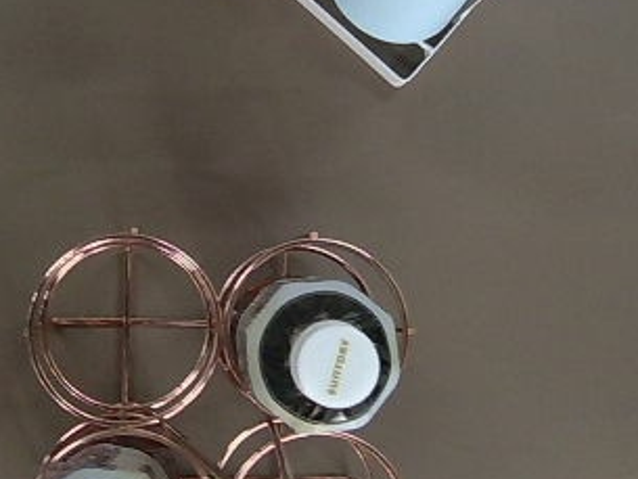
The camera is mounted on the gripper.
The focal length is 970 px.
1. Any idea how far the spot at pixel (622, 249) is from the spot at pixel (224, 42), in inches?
10.9in
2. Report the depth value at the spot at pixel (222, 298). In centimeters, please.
55.8cm
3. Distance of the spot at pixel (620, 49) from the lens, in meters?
0.629m
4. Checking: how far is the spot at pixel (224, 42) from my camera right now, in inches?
22.4in
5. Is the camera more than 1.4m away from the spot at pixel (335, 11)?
no
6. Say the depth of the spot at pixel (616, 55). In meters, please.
0.628m
